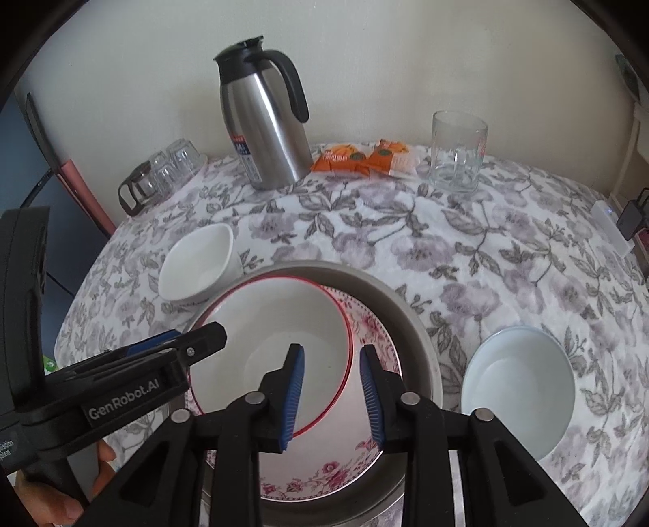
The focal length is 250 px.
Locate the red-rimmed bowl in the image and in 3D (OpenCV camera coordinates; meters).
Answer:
(276, 332), at (-0.042, 0.037, 0.194)

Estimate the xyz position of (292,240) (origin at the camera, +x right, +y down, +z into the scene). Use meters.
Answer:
(-0.050, -0.061, 0.332)

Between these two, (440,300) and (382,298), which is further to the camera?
(440,300)

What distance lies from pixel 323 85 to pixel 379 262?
15.88 inches

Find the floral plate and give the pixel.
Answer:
[365,336]

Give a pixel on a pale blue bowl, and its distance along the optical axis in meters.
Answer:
[518, 384], 0.165 meters

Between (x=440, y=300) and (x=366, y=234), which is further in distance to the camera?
(x=366, y=234)

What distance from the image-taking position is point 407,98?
37.0 cm

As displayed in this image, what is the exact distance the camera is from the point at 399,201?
320 mm

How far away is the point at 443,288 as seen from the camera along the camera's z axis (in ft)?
0.817

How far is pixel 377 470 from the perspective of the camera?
124mm

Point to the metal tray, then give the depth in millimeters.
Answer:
(413, 324), 176 millimeters

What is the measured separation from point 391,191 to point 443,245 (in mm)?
109

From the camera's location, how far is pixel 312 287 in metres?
0.170

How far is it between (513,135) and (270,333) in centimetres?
57.1

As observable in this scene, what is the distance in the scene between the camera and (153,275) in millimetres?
360

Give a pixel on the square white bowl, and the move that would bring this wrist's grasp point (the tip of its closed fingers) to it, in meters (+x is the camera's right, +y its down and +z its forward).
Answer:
(199, 264), offset (-0.187, -0.067, 0.193)

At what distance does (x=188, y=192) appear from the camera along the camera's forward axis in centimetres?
50.7

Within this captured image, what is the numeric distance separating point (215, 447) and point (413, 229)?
1.003 ft

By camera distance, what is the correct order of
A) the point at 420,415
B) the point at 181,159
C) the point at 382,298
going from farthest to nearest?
the point at 181,159, the point at 382,298, the point at 420,415

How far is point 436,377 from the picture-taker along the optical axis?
150 millimetres

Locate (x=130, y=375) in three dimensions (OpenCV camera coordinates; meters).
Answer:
(-0.077, 0.035, 0.069)
